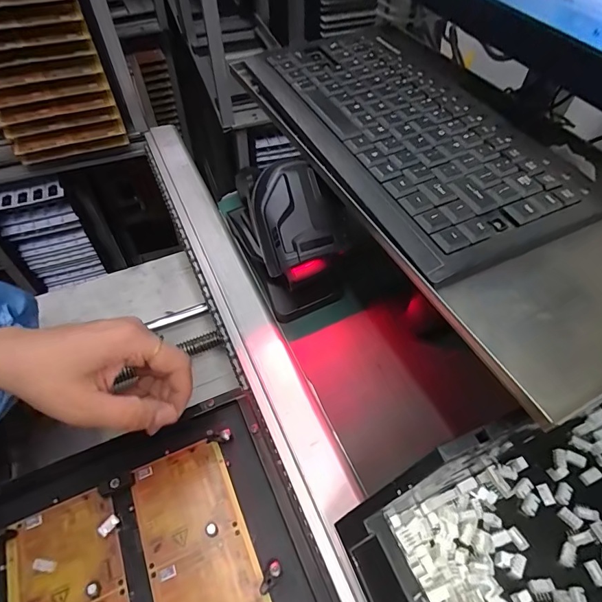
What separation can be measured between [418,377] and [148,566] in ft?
0.858

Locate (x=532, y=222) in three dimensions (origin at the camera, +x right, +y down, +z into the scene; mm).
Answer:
(145, -50, 259)

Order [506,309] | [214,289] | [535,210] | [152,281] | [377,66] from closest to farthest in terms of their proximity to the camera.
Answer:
[506,309]
[535,210]
[377,66]
[214,289]
[152,281]

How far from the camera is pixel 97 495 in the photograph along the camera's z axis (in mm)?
311

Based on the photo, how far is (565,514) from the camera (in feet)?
0.976

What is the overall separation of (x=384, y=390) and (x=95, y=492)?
0.828ft

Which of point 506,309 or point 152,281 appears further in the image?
point 152,281

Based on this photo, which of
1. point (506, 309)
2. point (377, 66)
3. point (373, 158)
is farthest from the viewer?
point (377, 66)

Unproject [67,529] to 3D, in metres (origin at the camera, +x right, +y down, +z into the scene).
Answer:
(-0.171, 0.167, 0.300)

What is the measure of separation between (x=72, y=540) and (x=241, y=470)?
0.418ft

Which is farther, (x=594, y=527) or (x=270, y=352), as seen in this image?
(x=270, y=352)

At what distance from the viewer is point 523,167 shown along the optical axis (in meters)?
0.285

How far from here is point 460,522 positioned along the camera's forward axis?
0.294 m

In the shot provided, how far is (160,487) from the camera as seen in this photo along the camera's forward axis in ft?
1.044

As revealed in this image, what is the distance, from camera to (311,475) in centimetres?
32.2

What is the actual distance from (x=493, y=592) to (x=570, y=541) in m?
0.066

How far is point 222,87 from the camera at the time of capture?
0.618 metres

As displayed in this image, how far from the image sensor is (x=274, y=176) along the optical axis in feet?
1.009

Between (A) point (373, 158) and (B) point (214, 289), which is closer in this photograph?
(A) point (373, 158)

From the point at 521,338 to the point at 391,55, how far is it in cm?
28.7

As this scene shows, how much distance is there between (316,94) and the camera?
0.339m

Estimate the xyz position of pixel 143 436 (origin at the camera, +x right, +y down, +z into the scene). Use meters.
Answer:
(-0.128, 0.111, 0.334)

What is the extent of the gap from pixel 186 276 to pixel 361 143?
0.358 m
